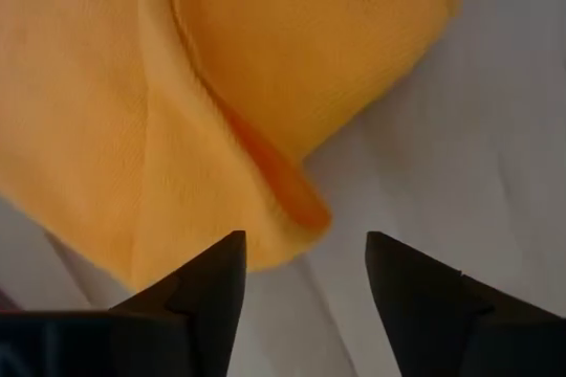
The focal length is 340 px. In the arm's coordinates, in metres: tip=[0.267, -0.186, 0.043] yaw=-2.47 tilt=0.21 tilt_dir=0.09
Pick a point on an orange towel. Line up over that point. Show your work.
Orange towel: pixel (139, 110)
Where the gripper would land: (320, 218)
Gap right in the picture ≈ -0.080 m
Gap up in the picture ≈ 0.044 m
Picture right, in the arm's axes = (cos(yaw), sin(yaw)) = (cos(-2.47), sin(-2.47)) = (-0.783, -0.622)
Picture up, in the arm's axes = (-sin(yaw), cos(yaw)) = (0.622, -0.783)
Move = gap right × picture right + gap up × picture up = -0.080 × (-0.783, -0.622) + 0.044 × (0.622, -0.783) = (0.090, 0.015) m
Goal = tip + move = (0.267, -0.186) + (0.090, 0.015) = (0.357, -0.171) m
Distance to move = √(0.090² + 0.015²) = 0.091 m
Lined up before moving (within 0.02 m)? 0.091 ≥ 0.02, so no
